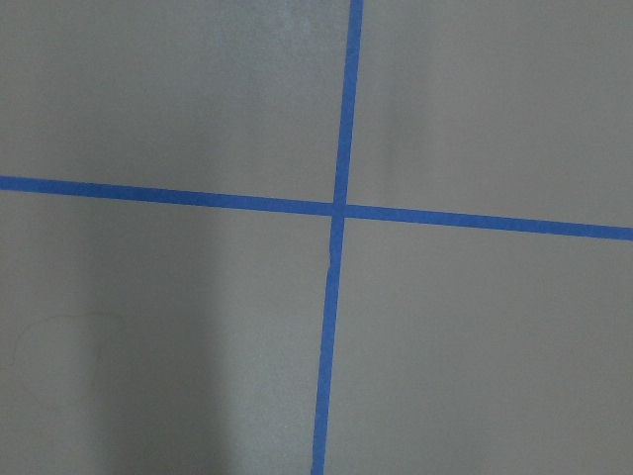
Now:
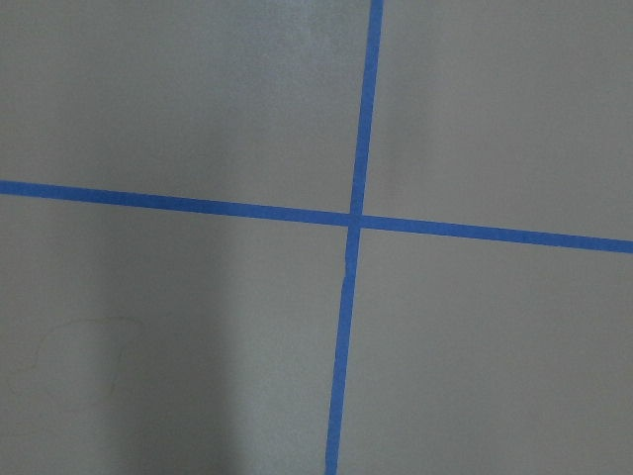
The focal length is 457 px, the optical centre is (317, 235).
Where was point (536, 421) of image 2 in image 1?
[526, 410]
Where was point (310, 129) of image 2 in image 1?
[291, 116]
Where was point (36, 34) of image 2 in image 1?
[5, 21]
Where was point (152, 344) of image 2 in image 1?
[133, 340]
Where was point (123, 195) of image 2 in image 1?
[99, 187]
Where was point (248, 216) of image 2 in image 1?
[229, 207]
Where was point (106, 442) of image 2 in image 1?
[88, 440]
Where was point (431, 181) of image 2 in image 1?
[417, 169]
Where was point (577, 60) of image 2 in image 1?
[565, 42]
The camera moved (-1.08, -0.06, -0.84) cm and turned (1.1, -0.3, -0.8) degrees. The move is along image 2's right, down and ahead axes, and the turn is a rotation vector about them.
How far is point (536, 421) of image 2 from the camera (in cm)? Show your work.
In image 1: (526, 410)
Lens distortion: small
Corrected for the turn = (526, 410) rotated by (-1.1, 0.3, 0.8) degrees = (528, 424)
Shift in x = 528 - 536 = -8 px, too small to triangulate
Depth ~ 37.6 cm
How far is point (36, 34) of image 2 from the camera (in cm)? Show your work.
In image 1: (5, 21)
Lens distortion: small
Corrected for the turn = (5, 21) rotated by (-1.1, 0.3, 0.8) degrees = (14, 28)
Shift in x = 14 - 36 = -22 px
Pixels from centre = 14 - 317 = -303 px
Depth = (focal length * move right - pixels from centre * move ahead) / shift = (457 * (-1.08) - (-303) * (-0.84)) / (-22) = (-493.56 - 254.52) / (-22) = -748.08 / (-22) = 34.0 cm
